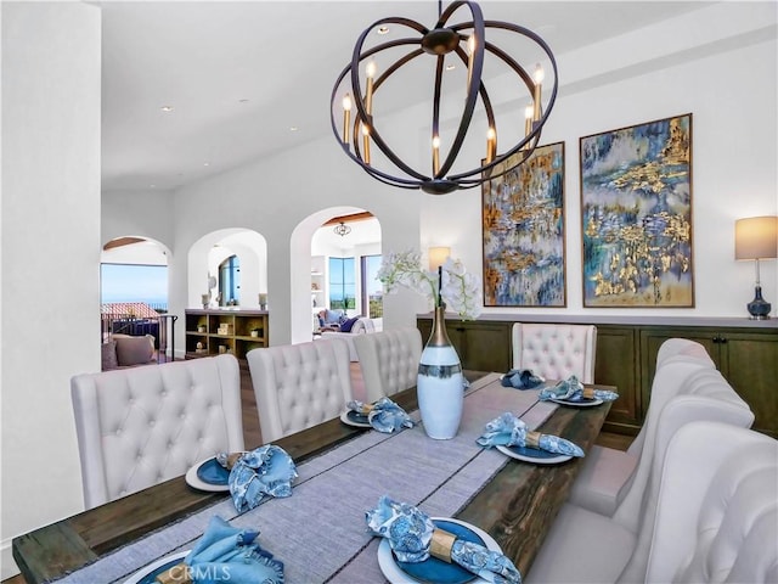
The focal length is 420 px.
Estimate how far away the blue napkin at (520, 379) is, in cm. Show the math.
Opposite edges: (500, 379), (544, 379)
True span ~ 22.4 cm
Apparent span = 544 - 500 = 44 px
Depth = focal length * true span / apparent span = 420 * 22.4 / 44 = 213.8 cm
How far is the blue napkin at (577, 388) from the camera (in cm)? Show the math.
Opposite edges: (540, 393), (618, 395)
True span ~ 35.4 cm
Apparent span = sqrt((618 - 540)**2 + (395 - 393)**2) = 78 px
Depth = focal length * true span / apparent span = 420 * 35.4 / 78 = 190.6 cm
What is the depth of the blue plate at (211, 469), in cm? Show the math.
Opposite edges: (197, 471), (229, 471)
True span ~ 8.8 cm
Apparent span = 229 - 197 = 32 px
Depth = focal length * true span / apparent span = 420 * 8.8 / 32 = 115.5 cm
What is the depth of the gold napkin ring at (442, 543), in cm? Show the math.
Opposite edges: (444, 530), (438, 559)
True span ~ 5.3 cm
Apparent span = sqrt((444 - 438)**2 + (559 - 530)**2) = 30 px
Depth = focal length * true span / apparent span = 420 * 5.3 / 30 = 74.2 cm
